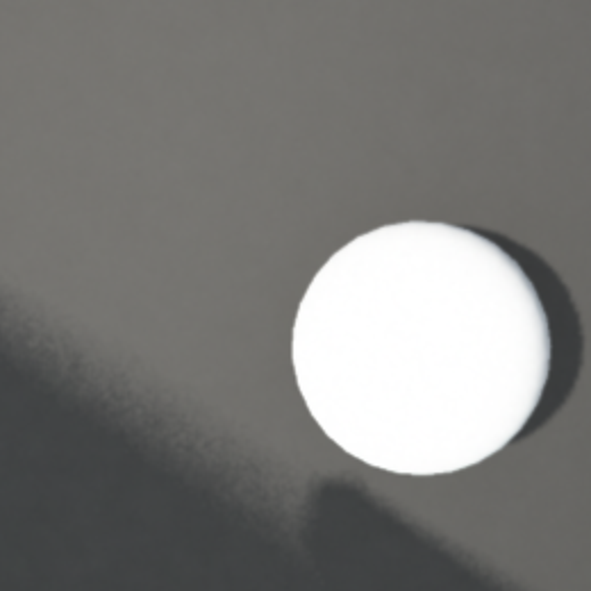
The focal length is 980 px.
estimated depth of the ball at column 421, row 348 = 5.8 inches
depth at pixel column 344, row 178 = 7.3 inches
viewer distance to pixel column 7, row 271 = 7.8 inches
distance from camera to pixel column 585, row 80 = 7.0 inches
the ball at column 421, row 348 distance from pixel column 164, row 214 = 2.7 inches
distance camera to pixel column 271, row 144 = 7.3 inches
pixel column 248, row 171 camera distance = 7.4 inches
